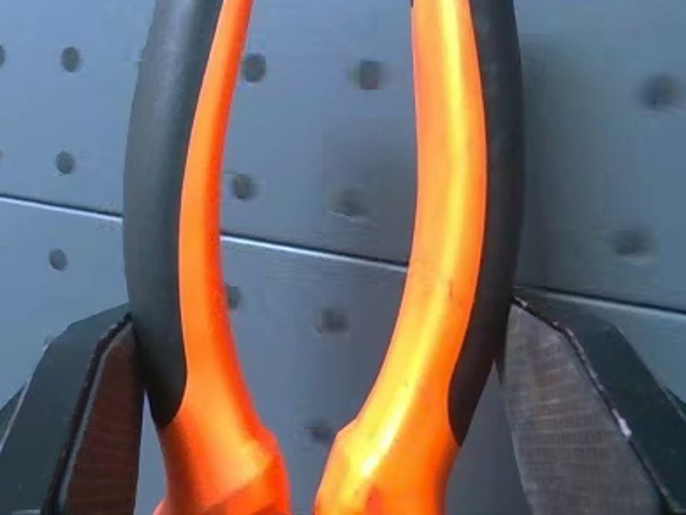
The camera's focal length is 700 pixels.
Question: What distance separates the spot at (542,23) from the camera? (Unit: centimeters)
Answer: 12.4 cm.

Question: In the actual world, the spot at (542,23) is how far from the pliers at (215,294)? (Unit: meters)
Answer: About 0.078 m.

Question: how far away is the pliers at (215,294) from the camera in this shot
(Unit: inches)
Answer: Maybe 3.3 in.

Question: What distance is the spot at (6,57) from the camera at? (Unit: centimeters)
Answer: 16.4 cm.

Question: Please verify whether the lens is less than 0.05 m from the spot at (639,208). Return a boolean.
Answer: false

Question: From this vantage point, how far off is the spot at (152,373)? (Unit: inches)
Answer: Roughly 3.3 in from the viewpoint.

